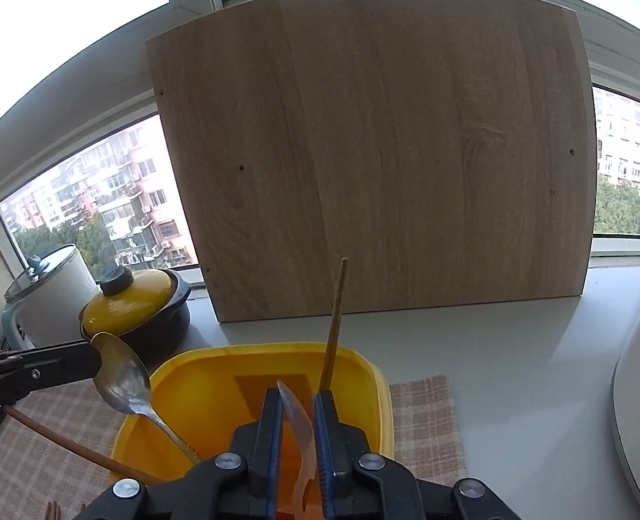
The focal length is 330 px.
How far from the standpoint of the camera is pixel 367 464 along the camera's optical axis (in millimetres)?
72

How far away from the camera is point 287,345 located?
192 millimetres

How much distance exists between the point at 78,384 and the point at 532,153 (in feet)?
2.271

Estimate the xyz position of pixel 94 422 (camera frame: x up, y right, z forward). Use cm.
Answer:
(-19.6, -28.5, 30.5)

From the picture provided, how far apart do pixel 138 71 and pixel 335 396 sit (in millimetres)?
455

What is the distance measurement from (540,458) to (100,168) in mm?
750

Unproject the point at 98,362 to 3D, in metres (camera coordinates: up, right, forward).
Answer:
(-0.049, -0.113, 0.135)

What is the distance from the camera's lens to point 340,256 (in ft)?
1.315

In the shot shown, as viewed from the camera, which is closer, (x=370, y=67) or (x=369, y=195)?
(x=370, y=67)

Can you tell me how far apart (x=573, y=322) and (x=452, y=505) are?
1.391ft

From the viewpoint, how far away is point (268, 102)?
33.6 centimetres

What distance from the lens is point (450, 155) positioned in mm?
340

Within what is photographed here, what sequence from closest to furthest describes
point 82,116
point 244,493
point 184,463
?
point 244,493, point 184,463, point 82,116

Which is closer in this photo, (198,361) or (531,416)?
(198,361)

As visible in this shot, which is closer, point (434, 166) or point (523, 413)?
point (523, 413)

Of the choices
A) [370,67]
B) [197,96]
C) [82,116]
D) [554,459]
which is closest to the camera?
[554,459]

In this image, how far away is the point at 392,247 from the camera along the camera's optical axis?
39.0cm

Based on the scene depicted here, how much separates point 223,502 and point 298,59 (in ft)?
1.239

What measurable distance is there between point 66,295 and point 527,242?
682 millimetres

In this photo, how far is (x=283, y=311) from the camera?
439 millimetres

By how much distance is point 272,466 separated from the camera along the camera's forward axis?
0.234 feet

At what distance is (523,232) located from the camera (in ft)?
1.187

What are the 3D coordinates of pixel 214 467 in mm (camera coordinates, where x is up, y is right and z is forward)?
(-51, -26, 66)
